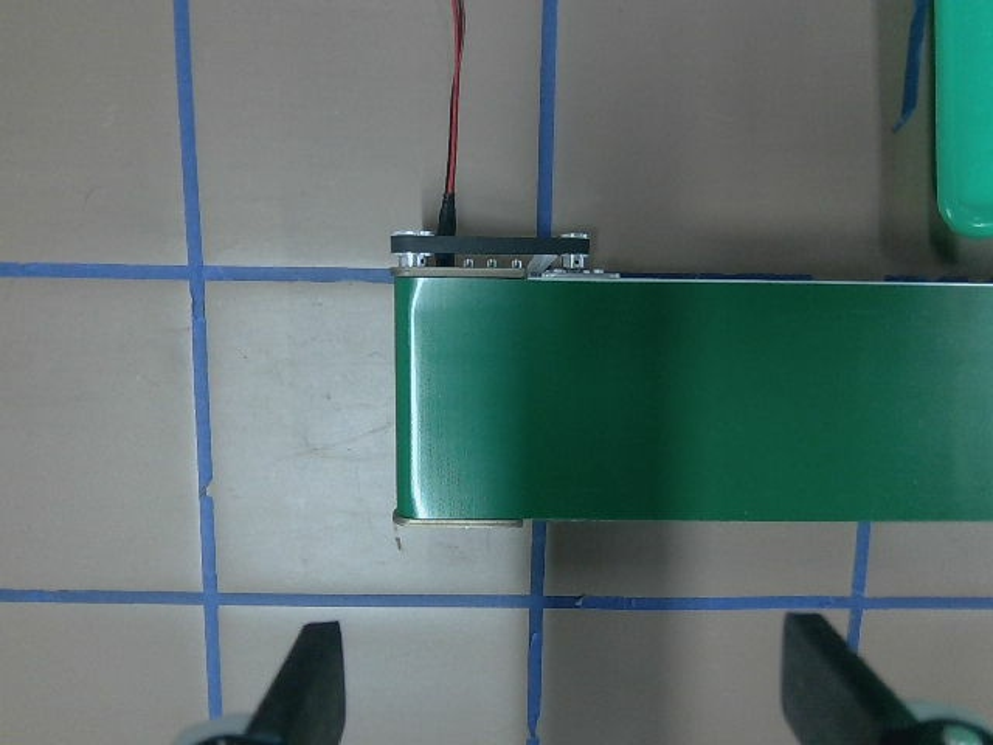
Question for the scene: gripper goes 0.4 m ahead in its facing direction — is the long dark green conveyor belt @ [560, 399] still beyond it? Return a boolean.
false
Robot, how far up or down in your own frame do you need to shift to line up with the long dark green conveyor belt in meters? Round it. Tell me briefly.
Roughly 0.01 m up.
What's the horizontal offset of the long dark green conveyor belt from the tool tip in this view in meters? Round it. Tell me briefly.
Looks like 0.02 m right.
